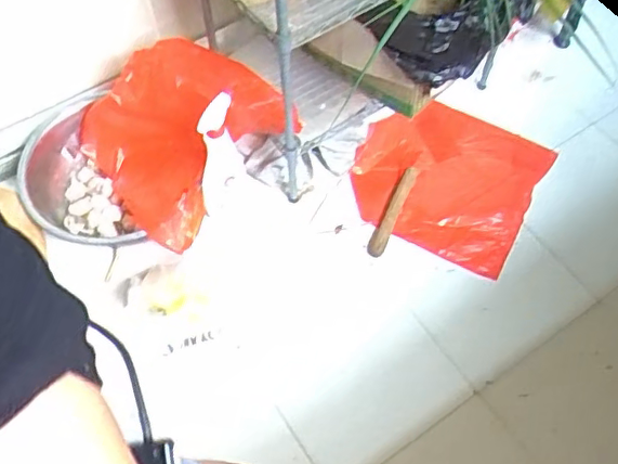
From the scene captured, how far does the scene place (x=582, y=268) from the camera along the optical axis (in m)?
1.40

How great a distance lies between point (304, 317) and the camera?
1.36 meters

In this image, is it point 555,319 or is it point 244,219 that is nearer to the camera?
point 555,319

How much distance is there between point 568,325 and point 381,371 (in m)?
0.39

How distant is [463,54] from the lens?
1.17 metres

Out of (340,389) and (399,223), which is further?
(399,223)

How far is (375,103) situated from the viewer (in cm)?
140.1

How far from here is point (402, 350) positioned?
1.29 m

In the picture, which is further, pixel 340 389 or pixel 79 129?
pixel 79 129

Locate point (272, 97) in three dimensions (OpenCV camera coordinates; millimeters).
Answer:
(-80, -294, 1401)

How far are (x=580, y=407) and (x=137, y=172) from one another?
104.3 cm

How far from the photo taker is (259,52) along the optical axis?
156.1 cm

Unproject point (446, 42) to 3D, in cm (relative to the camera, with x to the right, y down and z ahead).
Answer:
(24.8, -34.0, 115.8)

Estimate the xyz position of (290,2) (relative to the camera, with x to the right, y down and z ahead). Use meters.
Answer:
(-0.036, -0.442, 1.242)

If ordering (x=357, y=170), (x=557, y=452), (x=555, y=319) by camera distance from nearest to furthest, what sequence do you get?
(x=557, y=452), (x=555, y=319), (x=357, y=170)

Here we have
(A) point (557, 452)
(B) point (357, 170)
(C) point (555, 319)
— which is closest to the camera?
(A) point (557, 452)

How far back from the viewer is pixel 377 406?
47.56 inches

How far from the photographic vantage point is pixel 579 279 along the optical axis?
1392mm

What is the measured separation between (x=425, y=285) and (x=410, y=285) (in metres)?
0.03

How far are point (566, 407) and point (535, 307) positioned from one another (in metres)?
0.21

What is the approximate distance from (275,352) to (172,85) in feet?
2.04

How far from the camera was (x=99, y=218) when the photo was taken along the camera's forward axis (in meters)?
1.45

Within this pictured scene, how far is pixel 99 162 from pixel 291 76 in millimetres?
508
